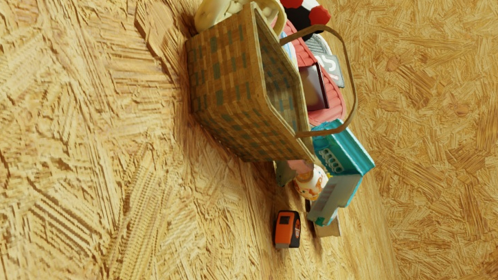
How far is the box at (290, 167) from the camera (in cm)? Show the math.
Opposite edges: (280, 35), (297, 175)
Physical size across the line of sight: about 23.4 cm
Size in the image = sqrt((297 - 280)^2 + (175 - 35)^2) = 141 px
Focal length: about 630 px
Distance = focal length * physical size / size in the image = 630 * 23.4 / 141 = 104.6 cm
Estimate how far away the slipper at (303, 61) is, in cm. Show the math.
Opposite edges: (288, 19), (322, 123)
Physical size across the line of sight: about 21.0 cm
Size in the image = sqrt((322 - 288)^2 + (123 - 19)^2) = 109 px
Distance = focal length * physical size / size in the image = 630 * 21.0 / 109 = 121.4 cm
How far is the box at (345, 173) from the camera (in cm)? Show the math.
Opposite edges: (334, 119), (328, 224)
Physical size across the line of sight: about 17.1 cm
Size in the image = sqrt((334 - 328)^2 + (224 - 119)^2) = 105 px
Distance = focal length * physical size / size in the image = 630 * 17.1 / 105 = 102.6 cm
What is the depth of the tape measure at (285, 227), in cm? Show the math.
Opposite edges: (287, 210), (287, 248)
Physical size across the line of sight: about 5.9 cm
Size in the image = 248 - 210 = 38 px
Distance = focal length * physical size / size in the image = 630 * 5.9 / 38 = 97.8 cm
